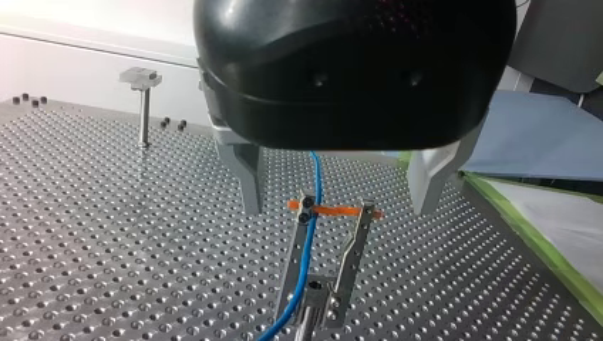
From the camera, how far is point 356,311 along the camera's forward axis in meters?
0.378

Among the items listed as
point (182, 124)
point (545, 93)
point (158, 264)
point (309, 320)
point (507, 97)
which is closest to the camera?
point (309, 320)

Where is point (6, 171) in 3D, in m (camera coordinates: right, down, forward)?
(-0.342, -0.015, 0.493)

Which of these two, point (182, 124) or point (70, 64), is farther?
point (70, 64)

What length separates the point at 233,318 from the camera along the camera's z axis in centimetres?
34.1

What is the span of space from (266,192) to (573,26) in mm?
1129

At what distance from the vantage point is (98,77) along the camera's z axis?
1.206m

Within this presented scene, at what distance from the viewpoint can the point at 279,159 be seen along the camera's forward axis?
2.333ft

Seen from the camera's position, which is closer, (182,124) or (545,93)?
(182,124)

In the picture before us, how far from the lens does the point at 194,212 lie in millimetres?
488

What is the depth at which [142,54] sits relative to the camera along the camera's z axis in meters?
1.185

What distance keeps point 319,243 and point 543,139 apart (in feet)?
2.481

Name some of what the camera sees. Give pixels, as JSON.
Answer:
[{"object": "clipped blue cable", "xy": [317, 176]}]

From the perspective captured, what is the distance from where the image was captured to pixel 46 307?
1.031 ft

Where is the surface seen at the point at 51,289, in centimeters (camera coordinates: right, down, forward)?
(-19.8, 8.2, 33.7)

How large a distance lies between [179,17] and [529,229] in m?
0.986

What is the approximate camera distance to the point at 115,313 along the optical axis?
1.058ft

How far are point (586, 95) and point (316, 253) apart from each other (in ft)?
3.798
